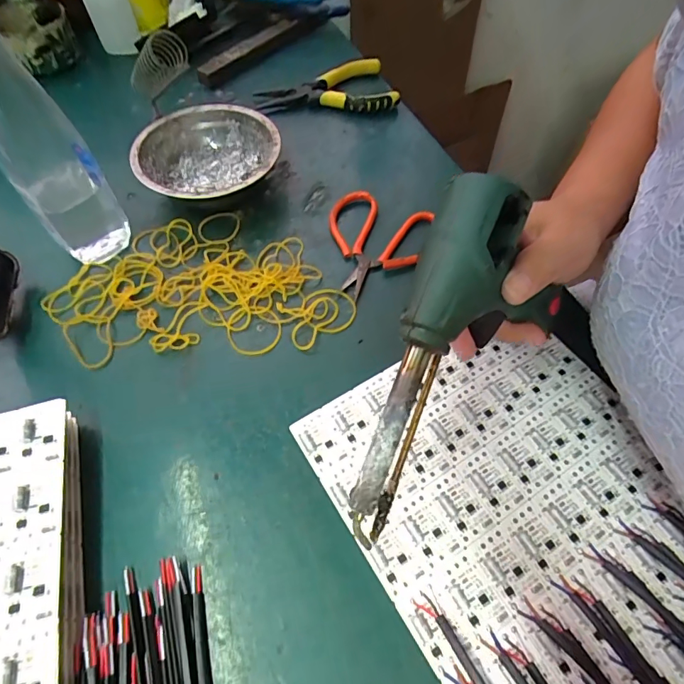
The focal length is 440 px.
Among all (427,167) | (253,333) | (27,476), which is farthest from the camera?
(427,167)

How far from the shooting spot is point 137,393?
0.314 m

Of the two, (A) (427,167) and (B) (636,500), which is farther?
(A) (427,167)

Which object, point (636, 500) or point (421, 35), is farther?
point (421, 35)

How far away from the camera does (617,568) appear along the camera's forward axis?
9.66 inches

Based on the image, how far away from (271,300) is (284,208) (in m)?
0.103

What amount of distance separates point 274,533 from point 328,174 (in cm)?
32.1

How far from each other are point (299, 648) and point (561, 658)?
5.31 inches

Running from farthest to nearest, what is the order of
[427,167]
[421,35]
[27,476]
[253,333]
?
[421,35] → [427,167] → [253,333] → [27,476]

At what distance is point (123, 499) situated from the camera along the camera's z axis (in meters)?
0.274

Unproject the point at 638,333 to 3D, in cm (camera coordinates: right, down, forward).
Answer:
(15.4, -0.4, 22.8)

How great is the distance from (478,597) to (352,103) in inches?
17.25

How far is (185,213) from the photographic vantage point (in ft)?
1.274

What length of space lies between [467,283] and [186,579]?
221 millimetres

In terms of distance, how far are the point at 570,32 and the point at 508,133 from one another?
0.204 metres

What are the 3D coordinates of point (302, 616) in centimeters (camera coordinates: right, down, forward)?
(-2.1, 14.9, 23.9)

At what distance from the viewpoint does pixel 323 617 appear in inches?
9.37

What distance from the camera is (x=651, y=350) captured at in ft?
0.727

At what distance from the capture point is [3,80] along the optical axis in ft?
0.856

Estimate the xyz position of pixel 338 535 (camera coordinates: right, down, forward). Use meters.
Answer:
(-0.002, 0.114, 0.259)

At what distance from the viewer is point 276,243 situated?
1.239 feet

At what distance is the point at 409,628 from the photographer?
0.236 m

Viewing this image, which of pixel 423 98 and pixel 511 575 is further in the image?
pixel 423 98
